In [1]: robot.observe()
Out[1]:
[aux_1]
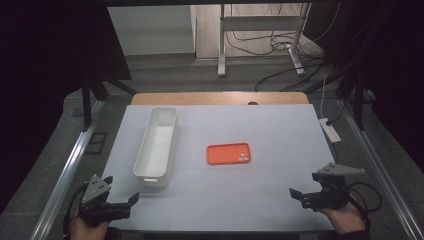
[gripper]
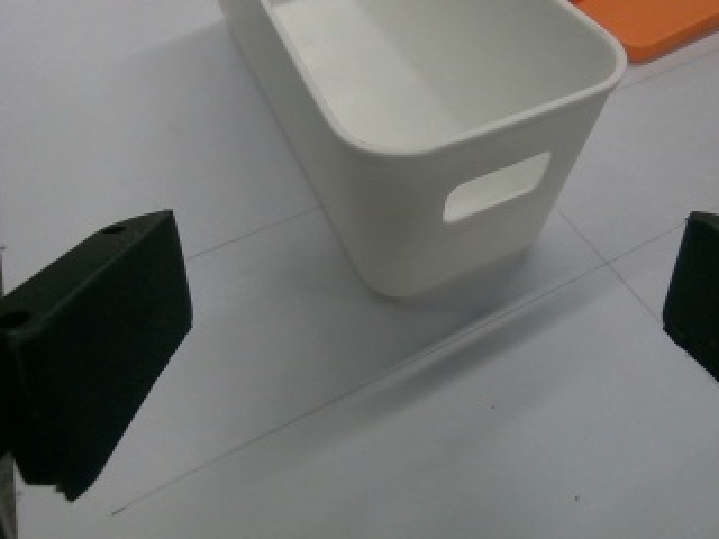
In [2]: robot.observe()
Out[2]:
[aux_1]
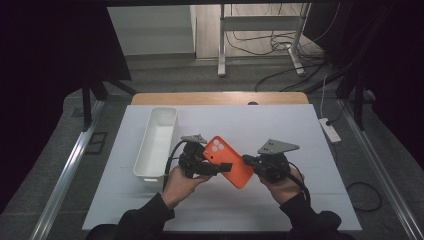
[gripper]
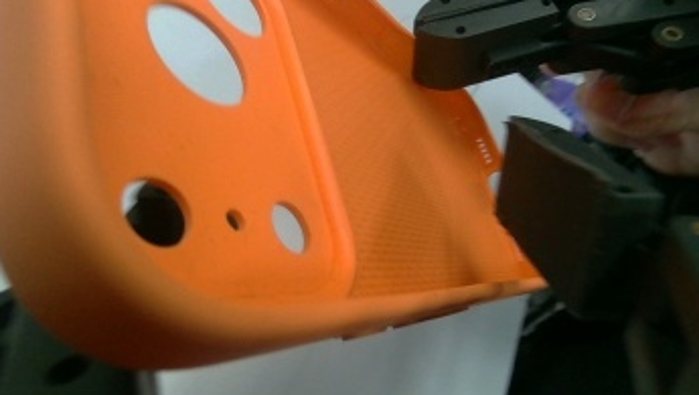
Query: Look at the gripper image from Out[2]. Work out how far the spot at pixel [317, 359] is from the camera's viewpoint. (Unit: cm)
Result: 21.0
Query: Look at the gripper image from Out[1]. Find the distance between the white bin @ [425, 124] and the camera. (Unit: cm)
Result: 26.8
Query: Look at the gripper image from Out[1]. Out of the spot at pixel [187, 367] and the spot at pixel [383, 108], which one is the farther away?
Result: spot at pixel [383, 108]
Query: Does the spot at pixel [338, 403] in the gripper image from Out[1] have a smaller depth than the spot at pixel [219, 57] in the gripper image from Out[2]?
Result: Yes.
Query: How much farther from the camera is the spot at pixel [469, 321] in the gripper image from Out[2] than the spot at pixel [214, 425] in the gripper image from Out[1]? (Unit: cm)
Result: 8.1
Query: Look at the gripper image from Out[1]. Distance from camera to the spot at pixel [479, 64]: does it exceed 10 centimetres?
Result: Yes.
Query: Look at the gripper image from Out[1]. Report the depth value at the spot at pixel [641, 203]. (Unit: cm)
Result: 23.1
